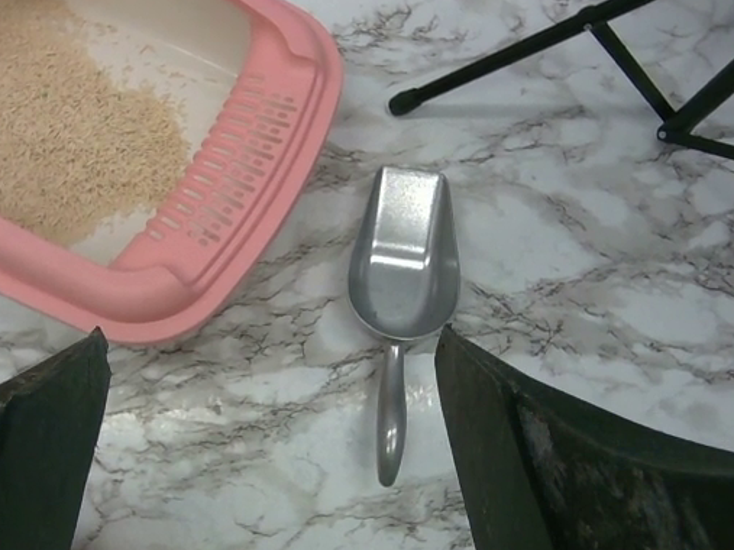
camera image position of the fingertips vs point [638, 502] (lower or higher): higher
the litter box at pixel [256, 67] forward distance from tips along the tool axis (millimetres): 288
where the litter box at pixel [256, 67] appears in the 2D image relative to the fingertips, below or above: above
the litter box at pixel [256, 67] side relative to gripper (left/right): left
